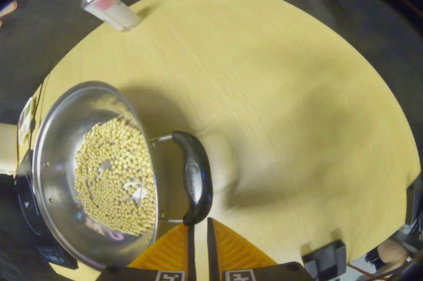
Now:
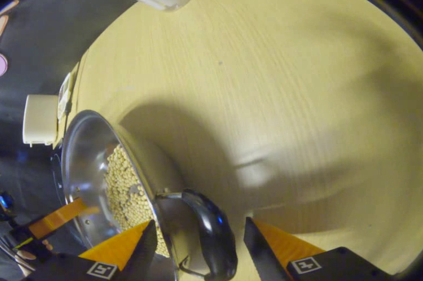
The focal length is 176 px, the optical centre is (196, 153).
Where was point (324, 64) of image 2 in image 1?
[231, 43]
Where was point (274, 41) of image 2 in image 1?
[199, 39]
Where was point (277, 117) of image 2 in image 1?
[207, 76]
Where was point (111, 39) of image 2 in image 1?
[75, 61]
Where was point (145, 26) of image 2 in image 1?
[106, 46]
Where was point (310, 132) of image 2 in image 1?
[231, 77]
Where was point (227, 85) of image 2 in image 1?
[171, 67]
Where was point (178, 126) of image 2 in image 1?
[139, 101]
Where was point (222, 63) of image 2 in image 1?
[166, 57]
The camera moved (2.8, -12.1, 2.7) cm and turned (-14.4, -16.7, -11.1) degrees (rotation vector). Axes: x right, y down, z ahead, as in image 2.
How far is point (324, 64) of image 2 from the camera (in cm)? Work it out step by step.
In image 1: (231, 43)
Lens distortion: too large to triangulate
Depth by eye ≈ 10.3 cm
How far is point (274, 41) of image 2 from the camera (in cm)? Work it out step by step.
In image 1: (199, 39)
Lens distortion: too large to triangulate
Depth by eye ≈ 12.4 cm
